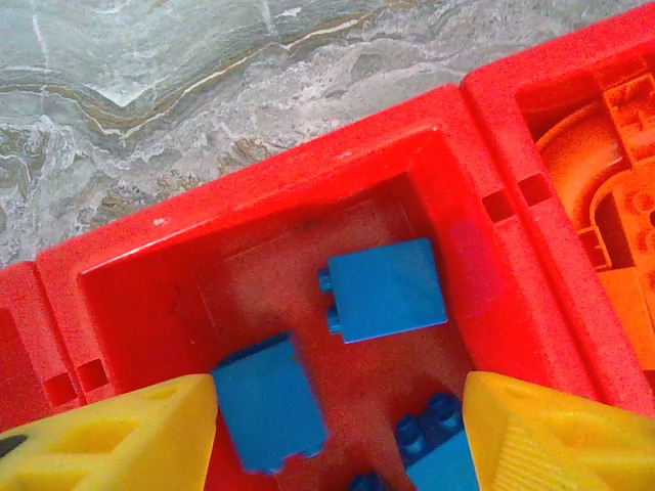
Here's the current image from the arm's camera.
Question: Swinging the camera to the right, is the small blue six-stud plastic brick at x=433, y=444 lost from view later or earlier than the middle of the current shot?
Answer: Later.

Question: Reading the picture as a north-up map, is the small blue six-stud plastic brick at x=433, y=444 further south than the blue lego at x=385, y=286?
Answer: Yes.

